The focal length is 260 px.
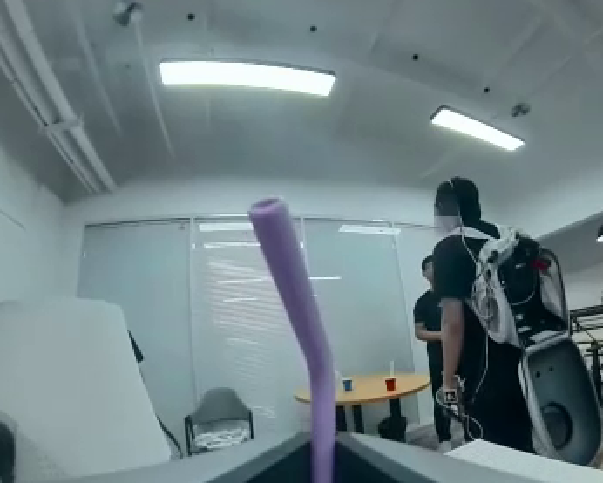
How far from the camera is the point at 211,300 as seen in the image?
2.317m

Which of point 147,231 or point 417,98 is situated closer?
point 147,231

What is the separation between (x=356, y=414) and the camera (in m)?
1.820

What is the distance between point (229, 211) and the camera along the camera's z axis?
2.715 m

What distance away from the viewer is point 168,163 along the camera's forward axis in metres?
2.812

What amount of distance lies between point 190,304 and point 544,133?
16.862 feet

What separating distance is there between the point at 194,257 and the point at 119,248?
0.760 m

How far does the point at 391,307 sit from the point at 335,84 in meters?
2.454

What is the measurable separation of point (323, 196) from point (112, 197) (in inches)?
88.12

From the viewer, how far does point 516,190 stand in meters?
3.565

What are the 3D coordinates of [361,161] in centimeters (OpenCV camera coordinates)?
(73.9, -103.4, 334.7)

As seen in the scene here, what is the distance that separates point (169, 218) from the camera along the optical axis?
8.412 feet

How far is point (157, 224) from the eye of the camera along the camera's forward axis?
2.525 meters

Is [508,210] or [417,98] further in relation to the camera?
[508,210]

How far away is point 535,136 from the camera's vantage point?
3147 millimetres

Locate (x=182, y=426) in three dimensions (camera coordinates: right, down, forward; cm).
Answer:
(-108.3, 150.9, 181.3)

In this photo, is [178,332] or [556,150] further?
[556,150]
